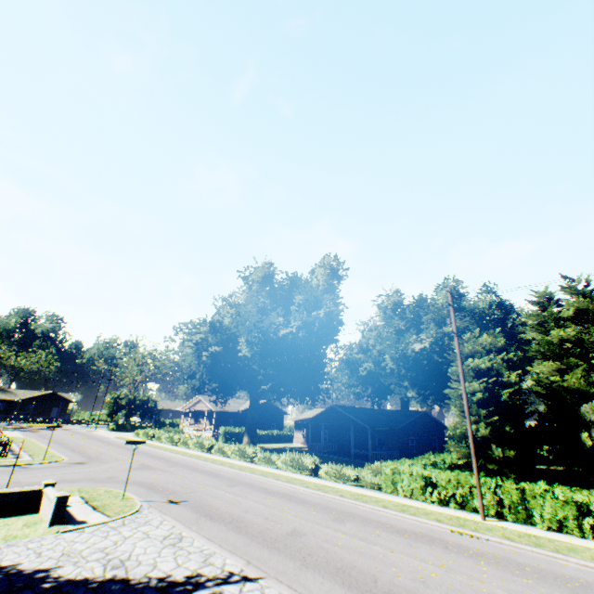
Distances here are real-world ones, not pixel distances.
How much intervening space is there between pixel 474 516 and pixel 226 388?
26166mm

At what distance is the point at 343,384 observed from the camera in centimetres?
6231

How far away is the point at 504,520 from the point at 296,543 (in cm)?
1079

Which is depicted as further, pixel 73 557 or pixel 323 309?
pixel 323 309

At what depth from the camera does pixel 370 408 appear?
3953 centimetres

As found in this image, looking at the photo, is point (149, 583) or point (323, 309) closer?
point (149, 583)

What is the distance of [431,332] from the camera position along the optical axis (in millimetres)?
44594

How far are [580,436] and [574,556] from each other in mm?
33595

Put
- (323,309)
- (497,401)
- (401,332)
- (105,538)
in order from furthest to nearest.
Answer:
1. (401,332)
2. (323,309)
3. (497,401)
4. (105,538)

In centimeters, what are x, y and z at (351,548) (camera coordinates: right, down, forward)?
(186, 865, 1020)

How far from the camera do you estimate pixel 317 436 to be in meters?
44.6

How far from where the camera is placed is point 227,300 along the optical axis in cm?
4169

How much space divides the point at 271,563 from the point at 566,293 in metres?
52.6

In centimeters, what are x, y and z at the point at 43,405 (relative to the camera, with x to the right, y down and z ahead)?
(-6132, 2612, 7175)

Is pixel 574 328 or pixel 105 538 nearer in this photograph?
pixel 105 538

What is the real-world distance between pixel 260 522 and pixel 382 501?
7.62 meters

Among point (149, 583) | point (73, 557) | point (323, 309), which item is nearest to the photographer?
point (149, 583)

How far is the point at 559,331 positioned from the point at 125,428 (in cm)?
7032

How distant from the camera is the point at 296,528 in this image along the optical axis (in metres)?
11.8

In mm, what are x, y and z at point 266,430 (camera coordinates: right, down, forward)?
(-5386, 23781, 53031)

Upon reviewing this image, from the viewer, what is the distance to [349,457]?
35.0m

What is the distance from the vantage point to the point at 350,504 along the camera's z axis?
1573cm

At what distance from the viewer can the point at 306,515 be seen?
44.1ft
